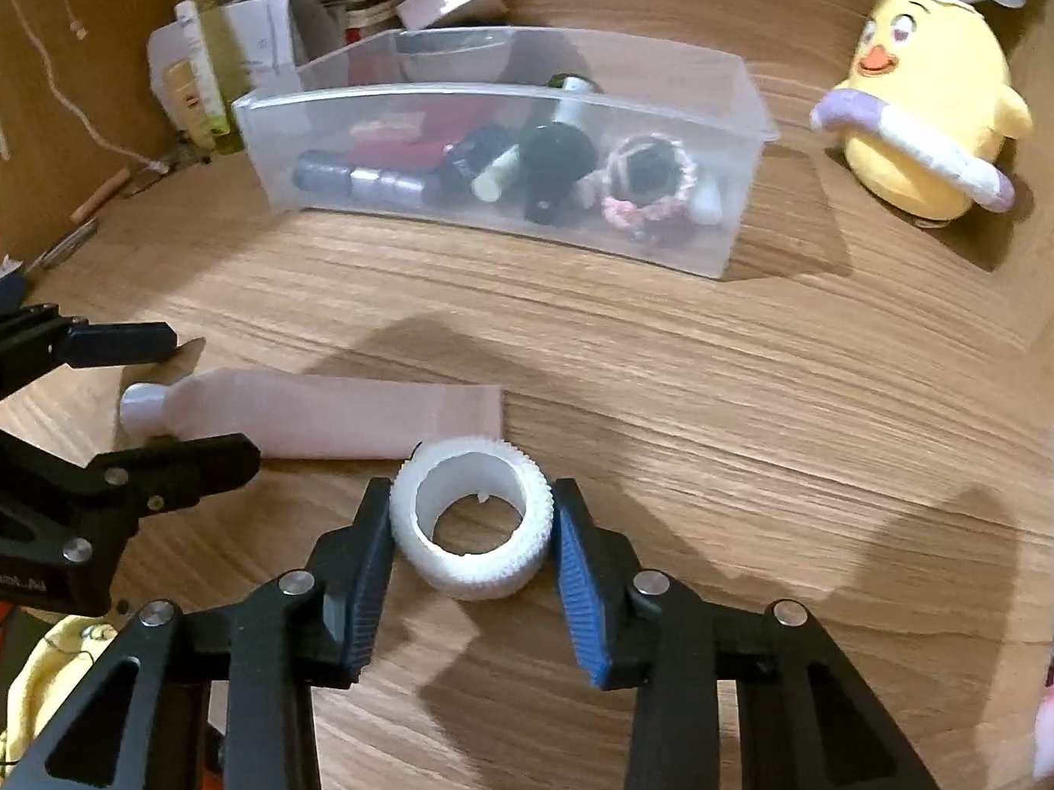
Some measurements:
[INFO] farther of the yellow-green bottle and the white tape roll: the yellow-green bottle
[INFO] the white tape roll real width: 36 mm
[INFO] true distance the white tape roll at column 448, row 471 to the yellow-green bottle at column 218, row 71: 399 mm
